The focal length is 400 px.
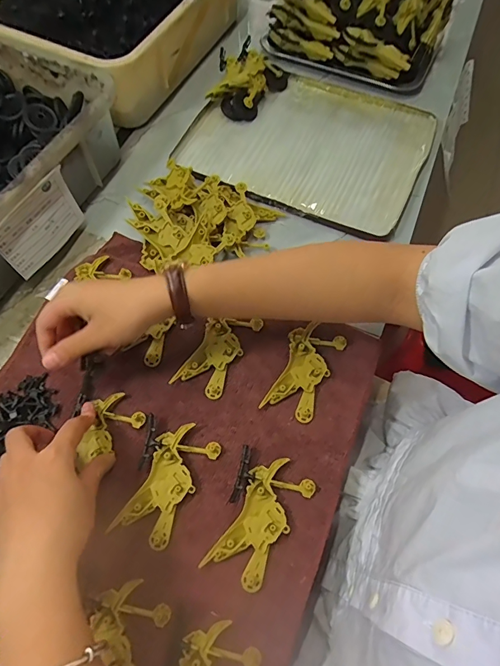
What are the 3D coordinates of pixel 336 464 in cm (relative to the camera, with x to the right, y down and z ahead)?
(7.8, 11.8, 36.3)

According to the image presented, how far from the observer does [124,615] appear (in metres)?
0.307

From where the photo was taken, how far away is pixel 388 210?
1.629 feet

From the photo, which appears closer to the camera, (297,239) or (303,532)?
(303,532)

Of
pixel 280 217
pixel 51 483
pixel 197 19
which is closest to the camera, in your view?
pixel 51 483

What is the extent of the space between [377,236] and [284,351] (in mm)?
182

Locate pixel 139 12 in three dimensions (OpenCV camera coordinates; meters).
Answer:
(-0.164, -0.475, 0.598)

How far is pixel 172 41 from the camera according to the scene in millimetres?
522

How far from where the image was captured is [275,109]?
55.6 cm

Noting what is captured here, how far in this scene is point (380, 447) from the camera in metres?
0.446

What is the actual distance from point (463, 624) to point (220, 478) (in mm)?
208

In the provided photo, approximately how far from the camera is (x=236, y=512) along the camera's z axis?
340 millimetres

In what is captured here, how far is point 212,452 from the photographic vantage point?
1.192ft

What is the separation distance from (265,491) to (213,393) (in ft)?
0.334

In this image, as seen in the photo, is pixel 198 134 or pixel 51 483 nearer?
pixel 51 483

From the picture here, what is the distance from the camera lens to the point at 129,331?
0.323 m

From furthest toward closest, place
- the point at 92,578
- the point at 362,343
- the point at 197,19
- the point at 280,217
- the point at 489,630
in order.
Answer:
the point at 197,19
the point at 280,217
the point at 362,343
the point at 92,578
the point at 489,630

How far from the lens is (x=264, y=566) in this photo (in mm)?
323

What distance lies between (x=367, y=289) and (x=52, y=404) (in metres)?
0.302

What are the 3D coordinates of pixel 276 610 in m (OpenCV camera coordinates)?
(0.020, 0.215, 0.312)

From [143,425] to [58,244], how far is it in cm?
23.4

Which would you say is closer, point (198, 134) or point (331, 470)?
point (331, 470)

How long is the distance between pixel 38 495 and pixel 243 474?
0.158 m
